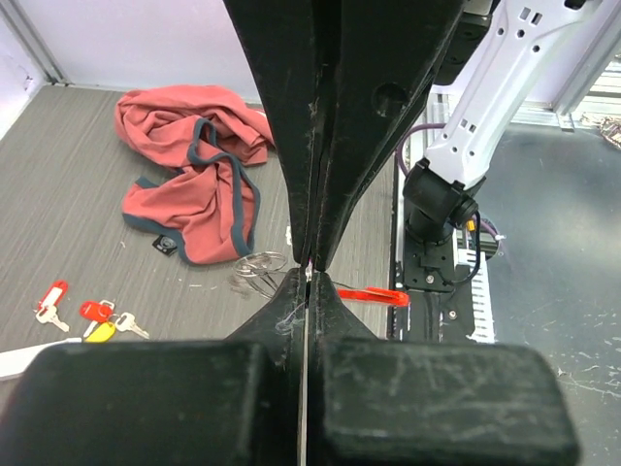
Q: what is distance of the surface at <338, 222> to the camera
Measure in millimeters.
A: 123mm
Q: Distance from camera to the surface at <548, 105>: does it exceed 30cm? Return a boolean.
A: true
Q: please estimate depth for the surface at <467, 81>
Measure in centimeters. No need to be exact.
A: 68cm
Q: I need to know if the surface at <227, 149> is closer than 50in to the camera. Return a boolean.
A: true
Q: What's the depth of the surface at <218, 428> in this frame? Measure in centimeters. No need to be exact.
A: 3cm
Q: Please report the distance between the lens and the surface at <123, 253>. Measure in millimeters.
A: 552mm
